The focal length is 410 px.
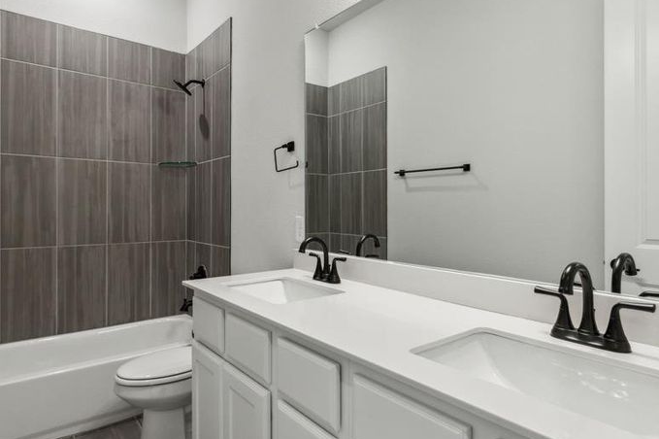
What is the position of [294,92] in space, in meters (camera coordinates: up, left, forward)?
(0.63, 0.18, 1.99)

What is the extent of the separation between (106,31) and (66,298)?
1822 millimetres

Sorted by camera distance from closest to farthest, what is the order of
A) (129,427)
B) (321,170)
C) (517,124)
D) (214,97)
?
(517,124)
(321,170)
(129,427)
(214,97)

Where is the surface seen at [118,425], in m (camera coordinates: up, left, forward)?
(-1.18, 1.22, 2.33)

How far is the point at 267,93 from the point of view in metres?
2.19

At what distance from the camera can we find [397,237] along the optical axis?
4.97 ft

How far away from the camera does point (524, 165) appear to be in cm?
113

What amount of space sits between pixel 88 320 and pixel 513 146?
275cm

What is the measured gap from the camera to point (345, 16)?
169cm

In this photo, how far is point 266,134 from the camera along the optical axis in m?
2.21

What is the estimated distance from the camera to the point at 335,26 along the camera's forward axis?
1.76 metres

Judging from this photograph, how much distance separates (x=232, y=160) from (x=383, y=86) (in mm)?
1288

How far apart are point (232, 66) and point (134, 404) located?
1953 mm

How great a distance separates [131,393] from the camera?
191cm

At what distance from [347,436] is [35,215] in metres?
2.50

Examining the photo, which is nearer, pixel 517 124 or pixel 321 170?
pixel 517 124

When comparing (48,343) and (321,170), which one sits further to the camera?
(48,343)

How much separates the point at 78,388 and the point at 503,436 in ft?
7.71

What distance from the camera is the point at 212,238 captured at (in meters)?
2.77

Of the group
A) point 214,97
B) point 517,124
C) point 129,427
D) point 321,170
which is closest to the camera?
point 517,124

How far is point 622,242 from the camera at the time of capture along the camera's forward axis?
97cm

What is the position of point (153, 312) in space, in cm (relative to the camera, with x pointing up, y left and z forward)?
(-68, 130, 297)
